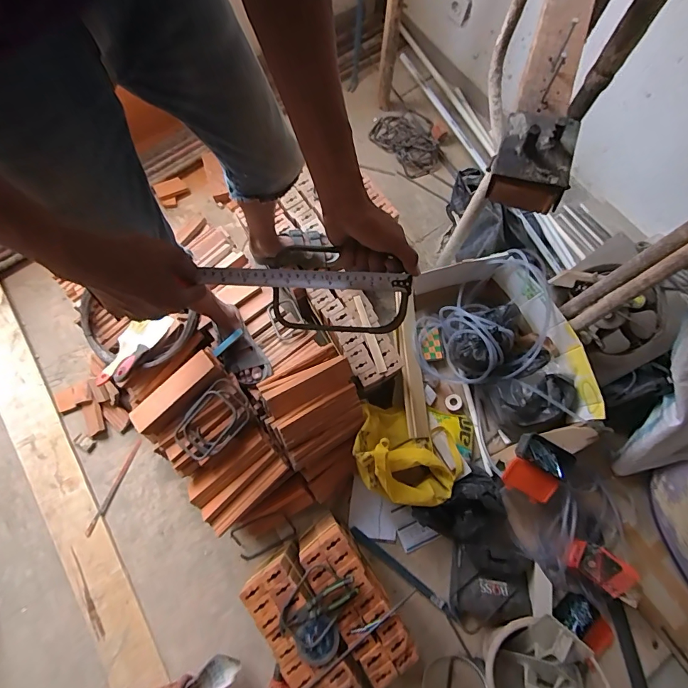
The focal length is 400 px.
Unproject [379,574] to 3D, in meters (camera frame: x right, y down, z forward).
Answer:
(0.106, 0.680, 1.179)

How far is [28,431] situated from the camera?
49.90 inches

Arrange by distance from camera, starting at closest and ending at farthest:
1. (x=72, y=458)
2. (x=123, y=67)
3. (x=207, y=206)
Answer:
1. (x=123, y=67)
2. (x=72, y=458)
3. (x=207, y=206)

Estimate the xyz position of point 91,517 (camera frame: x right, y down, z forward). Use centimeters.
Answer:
(-76.3, 52.5, 120.8)

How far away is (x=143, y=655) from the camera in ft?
3.62

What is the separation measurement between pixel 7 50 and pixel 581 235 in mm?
1543

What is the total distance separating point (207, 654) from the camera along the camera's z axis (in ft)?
3.58

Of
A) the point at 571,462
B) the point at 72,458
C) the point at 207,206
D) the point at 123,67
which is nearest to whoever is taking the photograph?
the point at 123,67

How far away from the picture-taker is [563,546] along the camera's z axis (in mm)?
1130

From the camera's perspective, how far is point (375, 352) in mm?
1122

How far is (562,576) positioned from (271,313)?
1126mm

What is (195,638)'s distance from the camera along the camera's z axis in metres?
1.11

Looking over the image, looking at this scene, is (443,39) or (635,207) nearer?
(635,207)

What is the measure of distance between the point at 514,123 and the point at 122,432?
1333 millimetres

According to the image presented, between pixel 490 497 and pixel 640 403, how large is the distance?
1.743 ft

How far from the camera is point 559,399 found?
1156 mm

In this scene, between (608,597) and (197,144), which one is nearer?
(608,597)

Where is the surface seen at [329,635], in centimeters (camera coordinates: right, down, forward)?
(-3.4, 68.1, 93.4)

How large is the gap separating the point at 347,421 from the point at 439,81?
1441 millimetres

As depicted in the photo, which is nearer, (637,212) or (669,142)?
(669,142)

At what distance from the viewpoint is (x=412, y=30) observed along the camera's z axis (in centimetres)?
159.7

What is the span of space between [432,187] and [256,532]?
1.34m

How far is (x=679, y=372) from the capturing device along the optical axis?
1.02 metres
